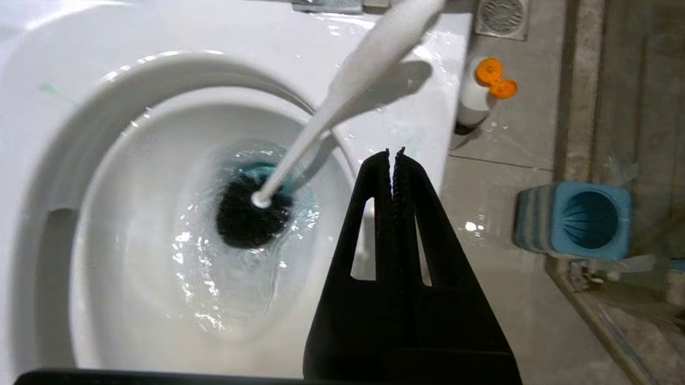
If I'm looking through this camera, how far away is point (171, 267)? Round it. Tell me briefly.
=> 45 centimeters or so.
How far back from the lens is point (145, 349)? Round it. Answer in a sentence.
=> It's about 41 centimeters away.
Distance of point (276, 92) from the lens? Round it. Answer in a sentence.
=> I'd say 36 centimeters.
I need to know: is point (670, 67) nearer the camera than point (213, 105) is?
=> no
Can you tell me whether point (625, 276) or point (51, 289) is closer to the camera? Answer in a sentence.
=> Point (51, 289) is nearer the lens.
